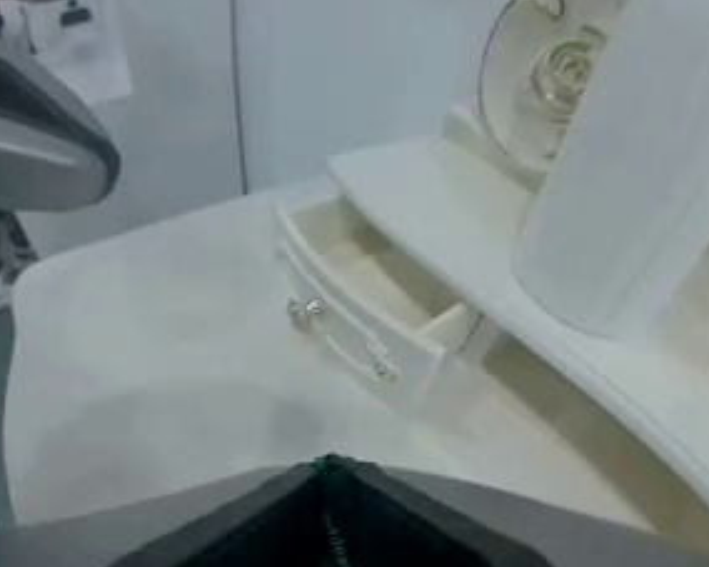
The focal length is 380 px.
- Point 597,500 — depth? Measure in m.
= 0.20
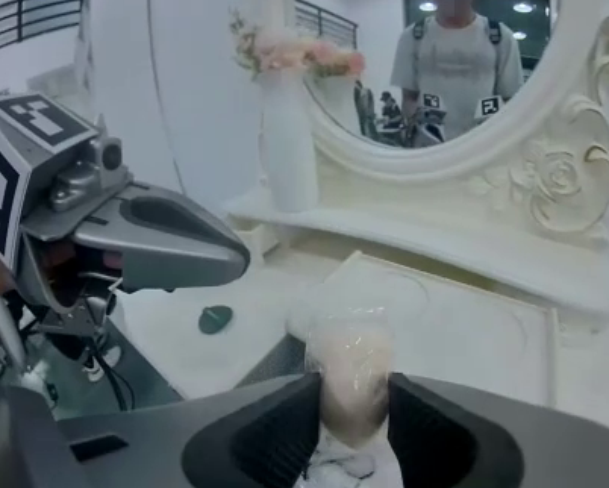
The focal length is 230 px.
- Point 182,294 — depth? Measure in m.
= 0.42
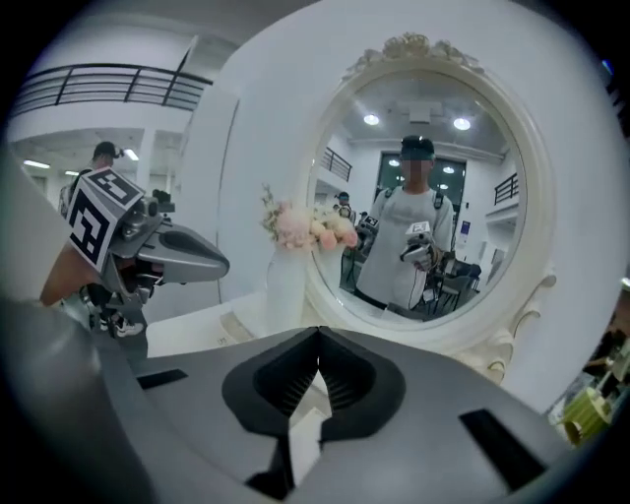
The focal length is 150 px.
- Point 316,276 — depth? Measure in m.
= 0.36
